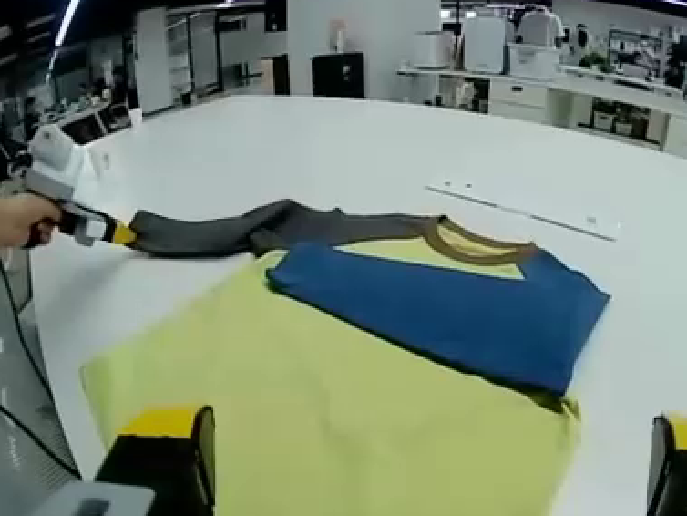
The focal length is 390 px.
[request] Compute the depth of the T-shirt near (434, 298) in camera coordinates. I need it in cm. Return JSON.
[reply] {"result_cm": 34.6}
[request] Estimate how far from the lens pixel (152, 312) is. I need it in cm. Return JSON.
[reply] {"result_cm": 37.4}
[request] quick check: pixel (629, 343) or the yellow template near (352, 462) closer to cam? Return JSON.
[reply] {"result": "yellow template near (352, 462)"}
